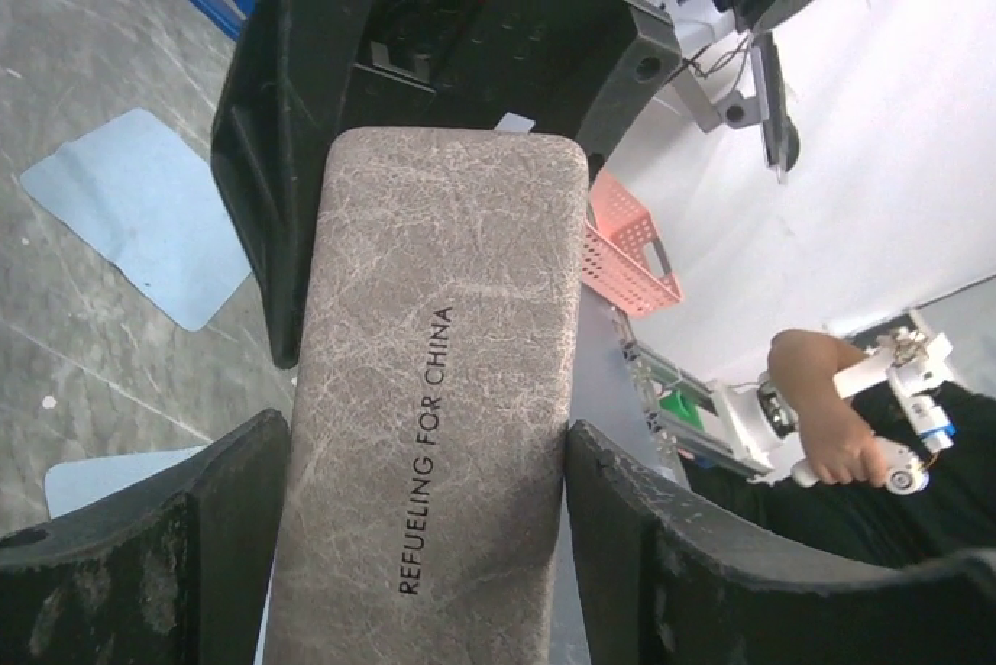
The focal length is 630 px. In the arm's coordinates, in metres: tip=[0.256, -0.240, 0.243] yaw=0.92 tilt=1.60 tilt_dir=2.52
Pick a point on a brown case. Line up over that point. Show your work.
Brown case: at (430, 412)
Going straight down, the gripper lands at: (427, 425)
Gap right in the picture: about -0.007 m
Gap up in the picture: about -0.004 m
Picture right, in the arm's axes = (cos(yaw), sin(yaw)) = (cos(0.92), sin(0.92)) = (0.606, 0.796)
Picture up, in the arm's axes = (-sin(yaw), cos(yaw)) = (-0.796, 0.606)
Move = gap right * picture right + gap up * picture up = -0.007 * (0.606, 0.796) + (-0.004) * (-0.796, 0.606) = (-0.001, -0.008) m
Target = tip + move = (0.256, -0.240) + (-0.001, -0.008) = (0.255, -0.248) m
Length of the move = sqrt((-0.001)^2 + (-0.008)^2) = 0.008 m
Lined up before moving (within 0.02 m)? 0.008 < 0.02, so yes
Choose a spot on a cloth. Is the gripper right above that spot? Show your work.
Cloth: at (123, 181)
Going straight down, the gripper lands at: (427, 425)
Gap right in the picture: about -0.075 m
Gap up in the picture: about 0.271 m
Picture right, in the arm's axes = (cos(yaw), sin(yaw)) = (cos(0.92), sin(0.92)) = (0.606, 0.796)
Picture up, in the arm's axes = (-sin(yaw), cos(yaw)) = (-0.796, 0.606)
Move = gap right * picture right + gap up * picture up = -0.075 * (0.606, 0.796) + 0.271 * (-0.796, 0.606) = (-0.261, 0.105) m
Target = tip + move = (0.256, -0.240) + (-0.261, 0.105) = (-0.005, -0.135) m
Length of the move = sqrt((-0.261)^2 + 0.105^2) = 0.281 m
Lined up (within 0.02 m)? 0.281 >= 0.02, so no
